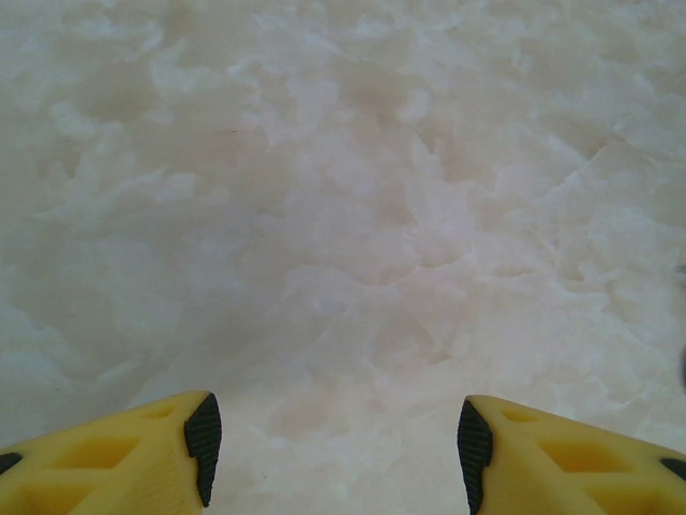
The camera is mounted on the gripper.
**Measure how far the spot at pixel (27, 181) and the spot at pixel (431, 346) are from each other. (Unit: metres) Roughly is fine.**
0.20 m.

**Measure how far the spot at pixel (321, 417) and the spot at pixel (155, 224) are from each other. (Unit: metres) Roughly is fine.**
0.11 m.

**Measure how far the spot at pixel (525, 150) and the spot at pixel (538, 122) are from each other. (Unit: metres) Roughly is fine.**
0.02 m.

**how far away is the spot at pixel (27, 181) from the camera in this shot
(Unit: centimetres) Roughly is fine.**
19 cm.

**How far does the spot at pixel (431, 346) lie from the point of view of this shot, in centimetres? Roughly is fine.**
19 cm.

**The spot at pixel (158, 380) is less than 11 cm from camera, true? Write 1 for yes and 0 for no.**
0

